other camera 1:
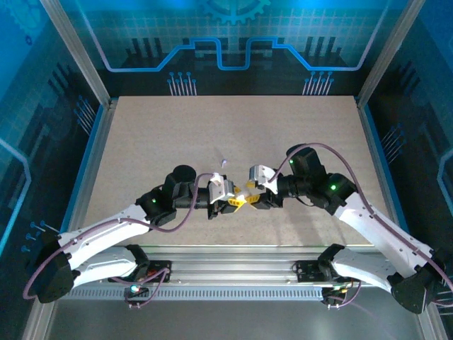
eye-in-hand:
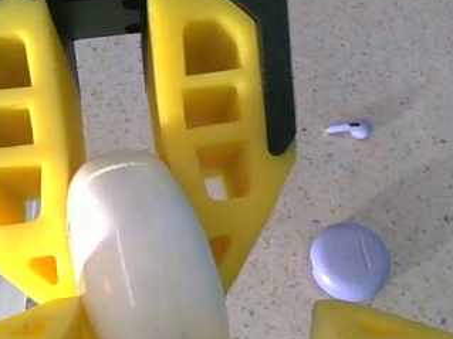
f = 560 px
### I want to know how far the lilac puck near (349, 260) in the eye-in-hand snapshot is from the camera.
The lilac puck near (349, 260) in the eye-in-hand snapshot sits about 33.7cm away.

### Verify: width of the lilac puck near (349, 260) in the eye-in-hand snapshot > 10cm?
No

